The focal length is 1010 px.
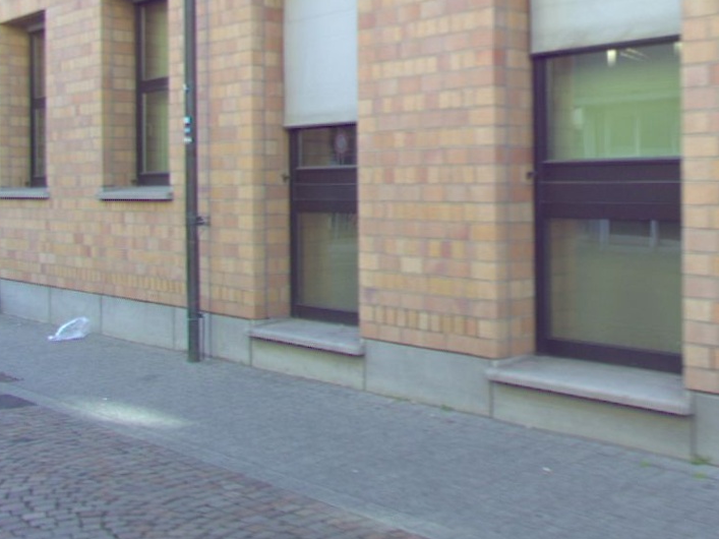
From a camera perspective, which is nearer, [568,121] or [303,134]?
[568,121]

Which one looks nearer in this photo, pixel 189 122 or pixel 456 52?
pixel 456 52

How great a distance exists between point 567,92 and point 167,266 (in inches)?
192

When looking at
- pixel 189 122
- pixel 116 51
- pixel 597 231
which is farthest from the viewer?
pixel 116 51

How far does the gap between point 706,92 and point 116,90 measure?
7630mm

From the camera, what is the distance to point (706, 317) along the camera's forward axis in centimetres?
589

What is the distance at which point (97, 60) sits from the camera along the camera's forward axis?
11288 mm

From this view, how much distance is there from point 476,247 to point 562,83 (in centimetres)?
124

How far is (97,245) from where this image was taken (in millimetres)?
11455

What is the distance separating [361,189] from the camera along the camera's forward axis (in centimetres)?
766

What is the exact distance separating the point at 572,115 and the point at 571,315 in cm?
134

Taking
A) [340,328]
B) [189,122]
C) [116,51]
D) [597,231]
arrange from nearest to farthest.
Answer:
1. [597,231]
2. [340,328]
3. [189,122]
4. [116,51]

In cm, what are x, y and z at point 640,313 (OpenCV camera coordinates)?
(176, 28, 625)

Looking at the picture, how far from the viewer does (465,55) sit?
22.0 ft

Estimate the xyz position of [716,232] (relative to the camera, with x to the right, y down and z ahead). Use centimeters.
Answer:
(189, -18, 517)

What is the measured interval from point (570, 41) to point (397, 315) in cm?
231

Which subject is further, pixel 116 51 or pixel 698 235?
pixel 116 51

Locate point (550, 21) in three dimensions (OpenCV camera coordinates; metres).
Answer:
(1.25, -1.58, 6.48)

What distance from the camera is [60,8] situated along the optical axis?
11966mm

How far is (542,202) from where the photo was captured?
6692mm

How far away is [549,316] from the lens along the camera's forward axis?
679cm

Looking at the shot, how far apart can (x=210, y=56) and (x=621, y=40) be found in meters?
4.46

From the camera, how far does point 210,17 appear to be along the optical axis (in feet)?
30.8
